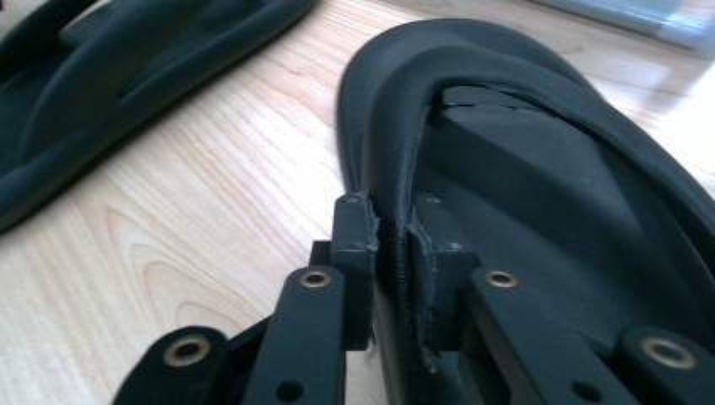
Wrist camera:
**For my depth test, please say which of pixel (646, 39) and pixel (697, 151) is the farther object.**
Pixel (646, 39).

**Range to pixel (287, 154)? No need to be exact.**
About 19 cm.

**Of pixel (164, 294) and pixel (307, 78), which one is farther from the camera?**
Pixel (307, 78).

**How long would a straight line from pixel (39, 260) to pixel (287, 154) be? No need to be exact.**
About 14 cm.

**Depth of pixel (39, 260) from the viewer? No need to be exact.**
About 19 cm.

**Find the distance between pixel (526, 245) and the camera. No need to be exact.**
About 14 cm.

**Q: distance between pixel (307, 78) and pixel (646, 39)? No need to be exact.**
About 18 cm.

